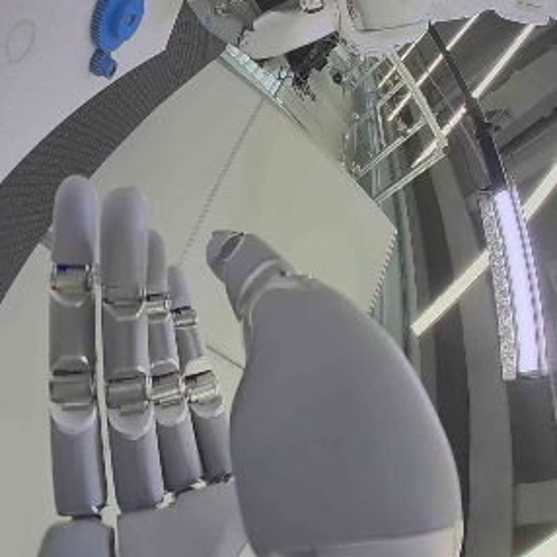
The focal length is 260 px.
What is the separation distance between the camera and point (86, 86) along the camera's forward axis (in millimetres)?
200

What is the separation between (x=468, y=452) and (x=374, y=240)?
68.02 inches

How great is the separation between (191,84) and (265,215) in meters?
0.629

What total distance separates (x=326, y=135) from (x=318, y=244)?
1955 millimetres

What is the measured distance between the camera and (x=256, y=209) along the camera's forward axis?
1.237m

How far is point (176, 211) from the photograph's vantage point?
1.123 meters

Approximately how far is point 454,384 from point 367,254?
1.560 meters

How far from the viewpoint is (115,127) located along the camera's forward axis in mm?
333

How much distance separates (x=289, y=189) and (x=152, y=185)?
0.639 m

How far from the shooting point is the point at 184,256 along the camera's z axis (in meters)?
1.137

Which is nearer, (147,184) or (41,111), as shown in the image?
(41,111)

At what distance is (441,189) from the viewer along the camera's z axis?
279.2 cm

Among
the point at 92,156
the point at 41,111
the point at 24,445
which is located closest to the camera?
the point at 41,111

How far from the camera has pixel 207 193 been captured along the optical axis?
1.166m

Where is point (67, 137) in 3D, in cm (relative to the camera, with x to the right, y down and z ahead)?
(-22.4, -13.4, 21.8)

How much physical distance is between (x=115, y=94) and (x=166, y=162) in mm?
905

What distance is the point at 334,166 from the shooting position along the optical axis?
4.361ft

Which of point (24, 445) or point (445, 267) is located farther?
point (445, 267)

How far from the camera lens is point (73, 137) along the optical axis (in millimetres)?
231

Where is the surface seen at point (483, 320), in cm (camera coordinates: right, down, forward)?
(192.3, 24.1, 204.2)

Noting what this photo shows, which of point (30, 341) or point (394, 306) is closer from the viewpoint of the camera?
point (30, 341)

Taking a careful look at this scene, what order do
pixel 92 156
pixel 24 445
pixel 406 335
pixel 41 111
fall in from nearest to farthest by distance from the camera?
pixel 41 111 → pixel 92 156 → pixel 24 445 → pixel 406 335

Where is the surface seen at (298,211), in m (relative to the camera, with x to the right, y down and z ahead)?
(0.102, -0.266, 1.299)
